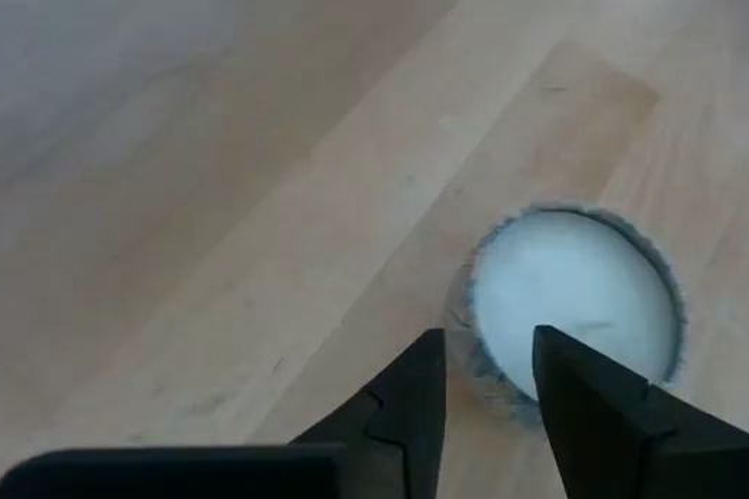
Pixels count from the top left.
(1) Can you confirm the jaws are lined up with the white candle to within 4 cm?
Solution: Yes
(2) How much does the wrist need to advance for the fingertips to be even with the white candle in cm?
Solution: 1.6 cm
